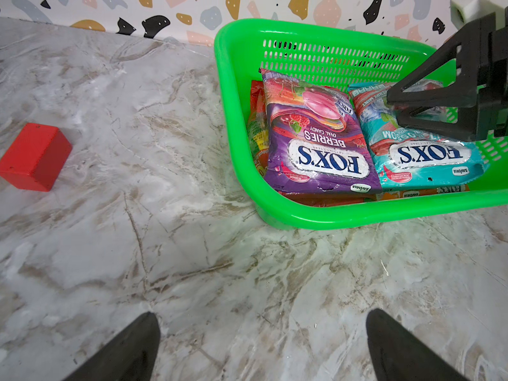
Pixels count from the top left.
**Please report the left/right offset of the purple bag at <317, 145> from the gripper. [centimetres]**
right: 5.5 centimetres

**The gripper tips — how far from the small red block (centimetres)?**
around 25.3 centimetres

**sideways offset the teal bag at <423, 159> vs gripper
[centimetres]**
right: 17.6 centimetres

**Before grasping, in my camera's picture, do I need to go up or down to point straight at the teal bag at <423, 159>?**
up

**How far is it, along the gripper's heading, from the fingertips to the purple bag at <317, 145> (centimetres)?**
around 15.2 centimetres

**you need to point at the purple bag at <317, 145> - up or down in your camera picture?**
up

